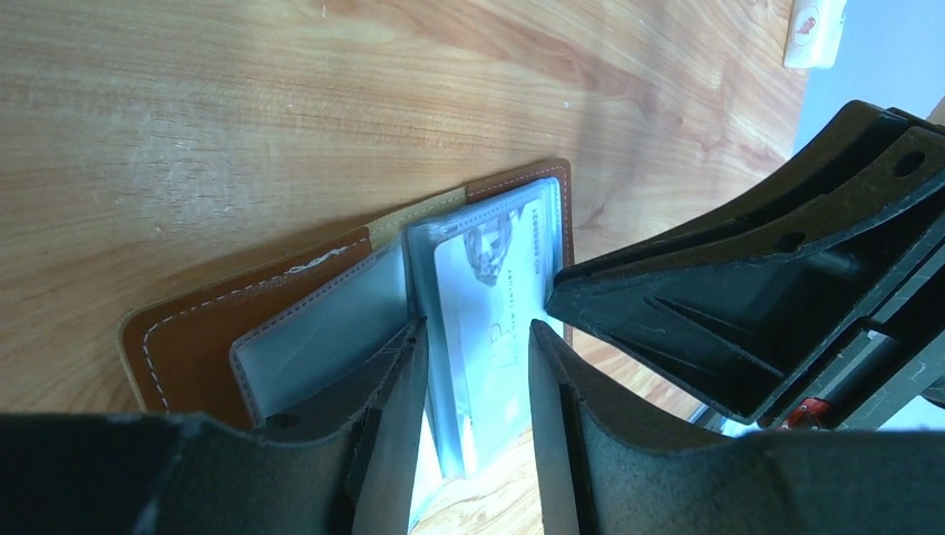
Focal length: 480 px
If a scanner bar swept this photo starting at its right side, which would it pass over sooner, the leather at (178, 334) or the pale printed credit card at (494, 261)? The pale printed credit card
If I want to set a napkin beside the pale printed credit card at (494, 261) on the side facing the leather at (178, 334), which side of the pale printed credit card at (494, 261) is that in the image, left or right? Left
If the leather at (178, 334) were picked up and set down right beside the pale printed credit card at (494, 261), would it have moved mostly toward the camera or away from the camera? Away from the camera
